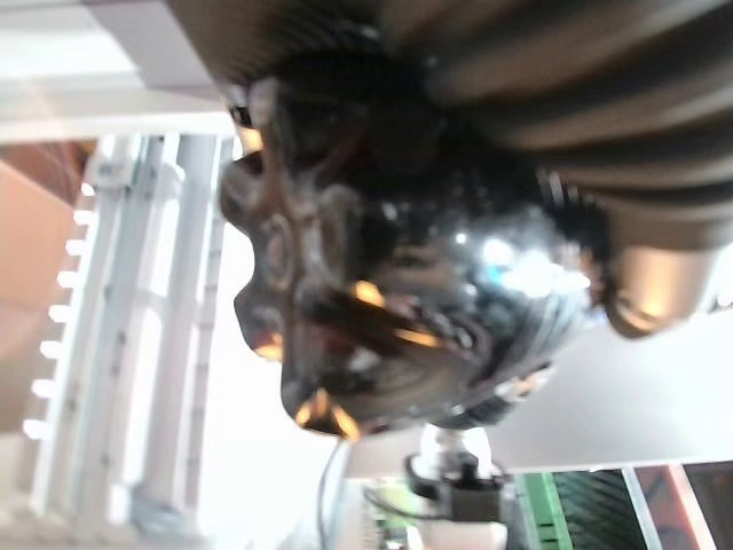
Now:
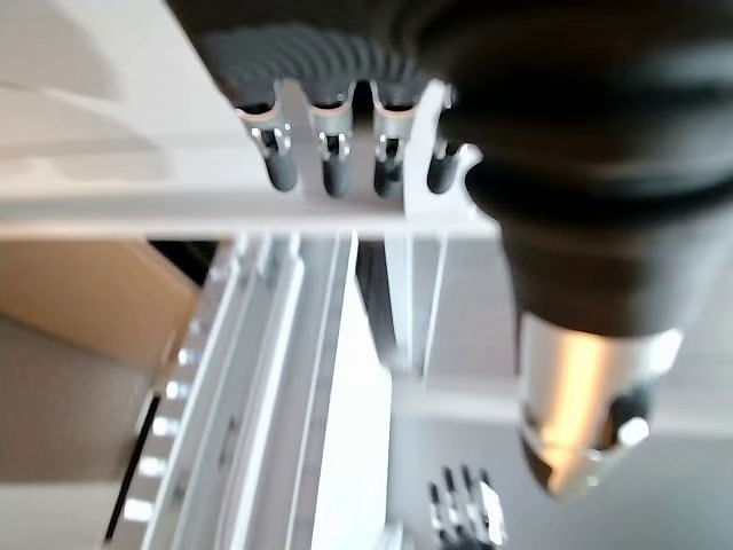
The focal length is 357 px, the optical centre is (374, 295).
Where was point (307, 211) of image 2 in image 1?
[145, 95]
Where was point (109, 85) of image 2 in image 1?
out of view
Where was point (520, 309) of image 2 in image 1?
on the gripper
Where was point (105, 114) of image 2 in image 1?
out of view
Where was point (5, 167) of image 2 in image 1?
out of view
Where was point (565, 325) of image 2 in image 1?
on the gripper
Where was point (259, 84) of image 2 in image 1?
on the gripper
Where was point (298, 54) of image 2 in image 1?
on the gripper
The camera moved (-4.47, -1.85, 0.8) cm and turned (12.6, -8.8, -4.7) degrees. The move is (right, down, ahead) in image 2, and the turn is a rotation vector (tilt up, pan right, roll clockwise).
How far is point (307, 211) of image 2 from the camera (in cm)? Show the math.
In image 1: (145, 95)
Lens distortion: small
Without the rotation = (145, 95) rotated by (-12.6, 8.8, 4.7) degrees = (243, 186)
Disparity in x = 243 - 307 = -64 px
Pixels from centre = 243 - 374 = -131 px
Depth = (focal length * move right - pixels from centre * move ahead) / disparity = (357 * (-4.47) - (-131) * 0.8) / (-64) = (-1595.79 - (-104.8)) / (-64) = -1490.99 / (-64) = 23.3 cm
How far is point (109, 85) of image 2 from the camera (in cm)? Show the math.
In image 1: out of view, so can't triangulate
Depth: about 19.2 cm
